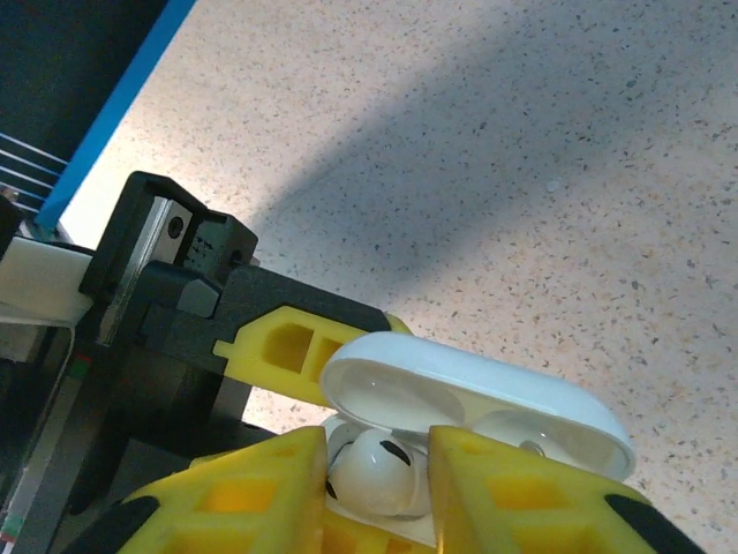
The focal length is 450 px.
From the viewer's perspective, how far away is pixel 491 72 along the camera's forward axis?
0.301 m

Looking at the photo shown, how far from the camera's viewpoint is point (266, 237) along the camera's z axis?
36.1cm

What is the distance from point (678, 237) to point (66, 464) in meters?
0.270

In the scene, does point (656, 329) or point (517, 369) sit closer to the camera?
point (517, 369)

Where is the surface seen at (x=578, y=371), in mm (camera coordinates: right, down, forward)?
(108, 47, 235)

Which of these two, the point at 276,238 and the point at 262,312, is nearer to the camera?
the point at 262,312

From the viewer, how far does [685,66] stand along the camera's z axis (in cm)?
24.5

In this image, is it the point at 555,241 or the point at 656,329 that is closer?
the point at 656,329

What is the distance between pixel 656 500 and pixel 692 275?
109 mm

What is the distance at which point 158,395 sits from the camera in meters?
0.128

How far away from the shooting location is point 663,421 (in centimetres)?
21.3

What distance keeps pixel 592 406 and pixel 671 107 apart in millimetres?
236

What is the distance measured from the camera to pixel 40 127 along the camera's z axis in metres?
0.531

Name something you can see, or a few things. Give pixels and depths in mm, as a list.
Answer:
- tiny white plastic earbud (369, 461): 85 mm

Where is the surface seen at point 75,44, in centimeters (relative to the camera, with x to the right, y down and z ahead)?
(-33.7, -27.1, 51.0)

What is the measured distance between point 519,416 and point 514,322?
0.592 feet

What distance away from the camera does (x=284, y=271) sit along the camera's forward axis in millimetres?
344

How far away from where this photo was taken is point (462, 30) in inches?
12.60
